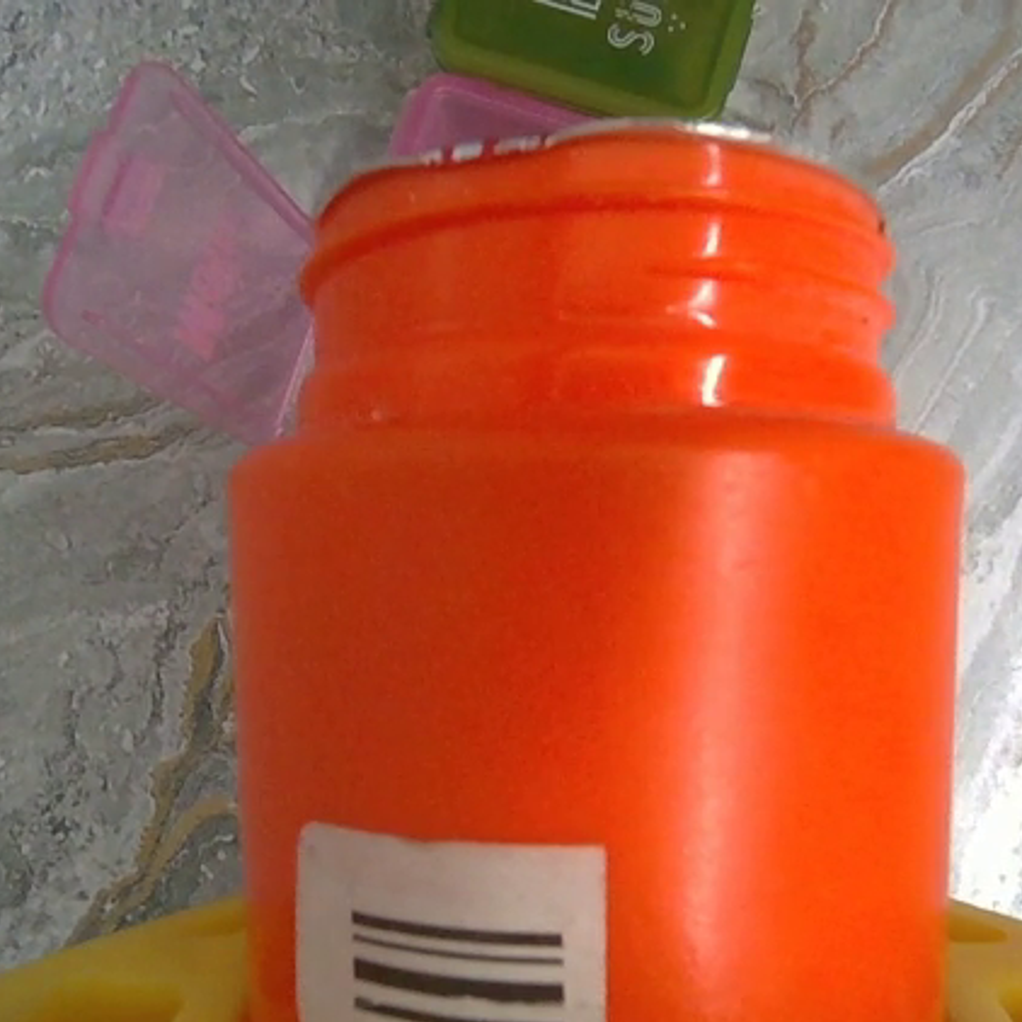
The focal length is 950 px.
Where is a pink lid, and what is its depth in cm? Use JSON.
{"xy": [456, 110], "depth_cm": 12.6}
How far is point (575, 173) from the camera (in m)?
0.056
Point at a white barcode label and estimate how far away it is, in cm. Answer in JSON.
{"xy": [451, 957], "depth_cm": 5.5}
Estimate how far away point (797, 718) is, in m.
0.055
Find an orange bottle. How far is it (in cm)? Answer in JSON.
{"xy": [596, 546], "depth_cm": 5.2}
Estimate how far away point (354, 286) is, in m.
0.063
